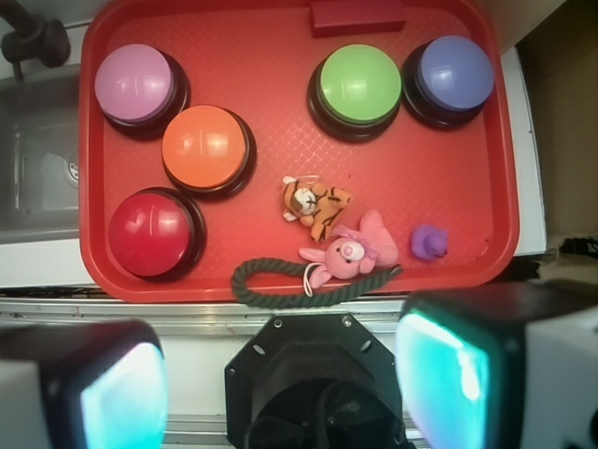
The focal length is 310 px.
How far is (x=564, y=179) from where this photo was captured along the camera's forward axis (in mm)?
295

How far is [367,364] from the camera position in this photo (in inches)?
10.36

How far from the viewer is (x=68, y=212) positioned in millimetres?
281

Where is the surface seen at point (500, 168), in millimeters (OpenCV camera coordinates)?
(192, -53, 294)

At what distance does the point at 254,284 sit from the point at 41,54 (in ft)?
1.023

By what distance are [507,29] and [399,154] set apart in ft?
0.514

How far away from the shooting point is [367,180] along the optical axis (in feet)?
0.974

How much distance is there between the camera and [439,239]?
278 millimetres

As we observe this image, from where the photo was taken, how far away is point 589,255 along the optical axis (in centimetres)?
27.2

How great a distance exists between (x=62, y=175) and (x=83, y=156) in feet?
0.112

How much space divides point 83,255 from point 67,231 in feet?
0.110

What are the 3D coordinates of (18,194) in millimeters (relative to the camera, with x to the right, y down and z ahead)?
(-278, -31, 279)

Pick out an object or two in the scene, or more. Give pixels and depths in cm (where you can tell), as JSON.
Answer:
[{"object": "red tray", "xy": [480, 187], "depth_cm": 30.3}, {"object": "small purple toy", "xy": [431, 243], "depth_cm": 27.9}, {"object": "pink pig", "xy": [350, 249], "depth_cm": 26.3}, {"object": "green button", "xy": [357, 85], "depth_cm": 26.3}, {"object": "dark green rope", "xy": [280, 302]}, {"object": "orange button", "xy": [206, 146], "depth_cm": 25.5}]

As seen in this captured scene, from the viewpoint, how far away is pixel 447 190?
0.987 ft

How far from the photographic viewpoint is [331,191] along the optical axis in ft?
0.866
